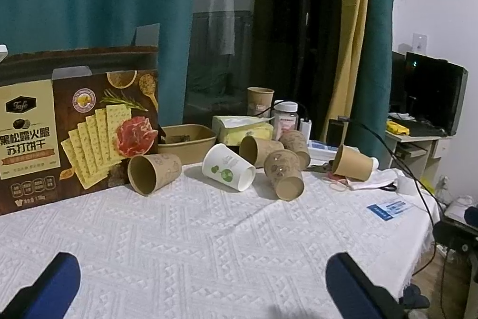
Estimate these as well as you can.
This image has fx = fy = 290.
By true physical size, the smaller of the cracker box at pixel (61, 121) and the white paper cup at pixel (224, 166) is the white paper cup.
The white paper cup sits, compared with the cracker box at pixel (61, 121), to the right in the photo.
